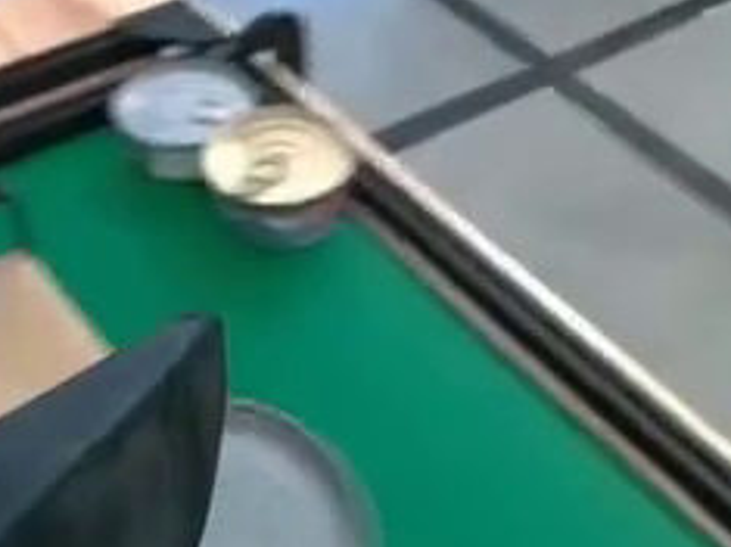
<question>Does the spot at (163, 498) or the spot at (353, 380) sit farther from the camera?</question>
<answer>spot at (353, 380)</answer>
<question>Which is farther away in this picture, the spot at (670, 54) or the spot at (153, 216)?</question>
<answer>spot at (670, 54)</answer>
<question>what's the real distance the spot at (237, 243) to the spot at (633, 191)
I need it in millimeters. Digits only.</question>
<answer>1436</answer>
